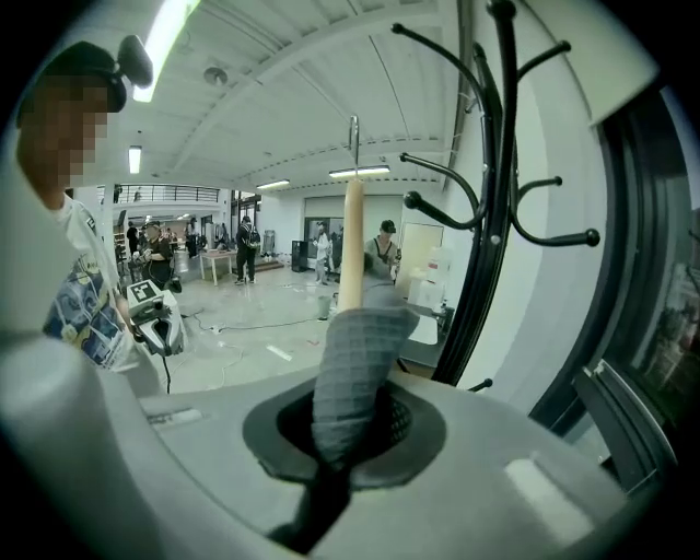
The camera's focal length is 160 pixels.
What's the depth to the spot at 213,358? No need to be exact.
Approximately 137 centimeters
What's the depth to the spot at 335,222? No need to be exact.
Approximately 466 centimeters
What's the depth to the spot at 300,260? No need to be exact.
Approximately 523 centimeters
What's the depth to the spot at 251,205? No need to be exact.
Approximately 509 centimeters
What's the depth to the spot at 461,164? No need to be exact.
Approximately 161 centimeters
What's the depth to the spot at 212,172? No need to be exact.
Approximately 294 centimeters
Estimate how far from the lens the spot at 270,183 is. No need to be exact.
Approximately 354 centimeters
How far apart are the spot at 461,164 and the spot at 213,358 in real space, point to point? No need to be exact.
Approximately 368 centimeters
